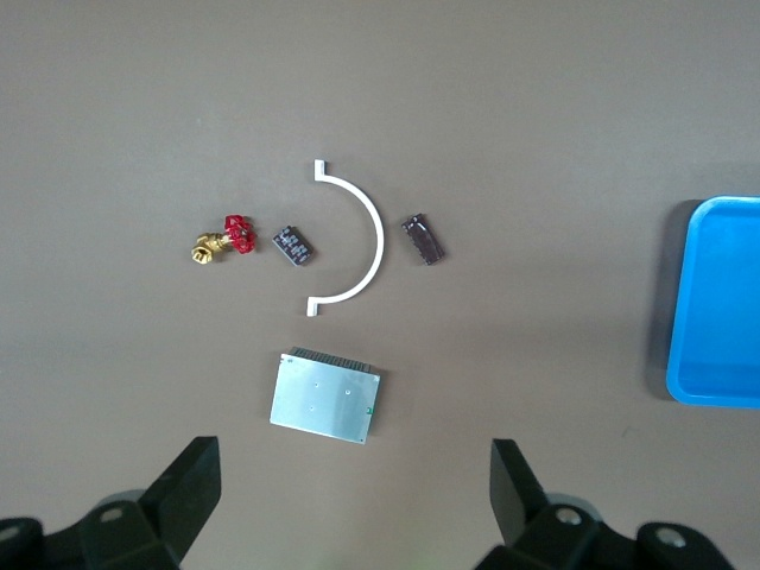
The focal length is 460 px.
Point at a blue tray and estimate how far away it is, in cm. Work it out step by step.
Pixel: (684, 297)
Endpoints: (712, 198), (712, 406)
Size in the image = 406 - 198 = 208 px
Actual size ≈ 26.4 cm
Depth = focal length * actual size / size in the image = 460 * 26.4 / 208 = 58.4 cm
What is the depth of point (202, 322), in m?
0.627
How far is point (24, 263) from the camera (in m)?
0.622
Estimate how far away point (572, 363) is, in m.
0.616
